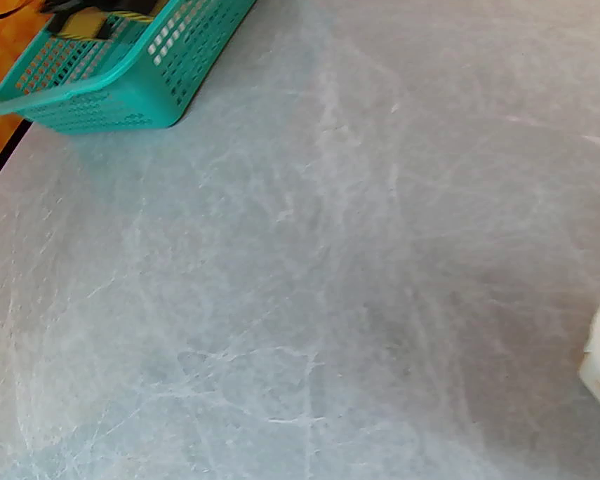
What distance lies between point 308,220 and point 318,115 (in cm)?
9.5

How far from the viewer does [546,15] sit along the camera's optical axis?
336mm

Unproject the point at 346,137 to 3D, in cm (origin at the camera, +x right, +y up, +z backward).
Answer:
(3.3, 7.5, -33.8)

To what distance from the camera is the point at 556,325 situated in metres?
0.226

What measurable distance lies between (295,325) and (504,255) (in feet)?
0.432

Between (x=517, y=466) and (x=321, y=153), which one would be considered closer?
(x=517, y=466)

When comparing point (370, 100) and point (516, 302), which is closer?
point (516, 302)

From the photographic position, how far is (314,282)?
29.2 centimetres

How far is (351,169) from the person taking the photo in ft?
1.058

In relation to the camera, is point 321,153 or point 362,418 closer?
point 362,418

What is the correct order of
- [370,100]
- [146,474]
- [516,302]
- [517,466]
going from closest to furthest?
[517,466]
[516,302]
[146,474]
[370,100]

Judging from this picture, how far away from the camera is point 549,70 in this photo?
0.307 metres

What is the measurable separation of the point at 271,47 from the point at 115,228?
0.727ft

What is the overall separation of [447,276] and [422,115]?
0.127m

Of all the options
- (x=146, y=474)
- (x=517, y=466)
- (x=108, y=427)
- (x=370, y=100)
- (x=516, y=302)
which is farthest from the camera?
(x=370, y=100)

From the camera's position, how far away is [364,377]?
25.3cm

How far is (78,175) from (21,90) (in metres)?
0.145

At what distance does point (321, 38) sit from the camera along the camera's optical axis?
408mm

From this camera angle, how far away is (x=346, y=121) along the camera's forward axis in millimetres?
346

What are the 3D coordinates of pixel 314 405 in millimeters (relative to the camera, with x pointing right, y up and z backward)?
(8, -93, -255)

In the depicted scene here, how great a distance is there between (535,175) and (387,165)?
100mm

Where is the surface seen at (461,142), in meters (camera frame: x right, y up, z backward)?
(0.109, 0.067, -0.303)

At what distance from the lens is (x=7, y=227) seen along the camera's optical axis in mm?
466
